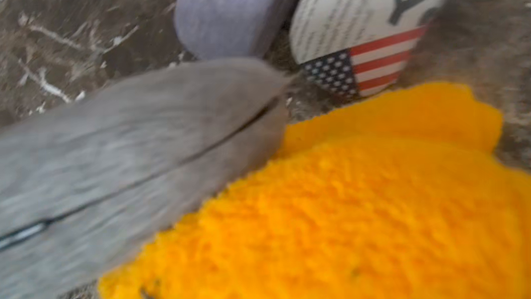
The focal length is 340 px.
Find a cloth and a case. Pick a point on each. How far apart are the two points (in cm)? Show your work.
Cloth: at (363, 234), depth ≈ 5.1 cm
Case: at (21, 192), depth ≈ 5.9 cm
Difference in the image plane ≈ 5.8 cm
Depth difference = 5.9 − 5.1 = 0.8 cm
Total distance = √(difference in the image plane² + depth difference²) = √(5.8² + 0.8²) = 5.9 cm
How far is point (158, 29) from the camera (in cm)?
25.5
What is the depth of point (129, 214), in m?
0.062
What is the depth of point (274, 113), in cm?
7.3
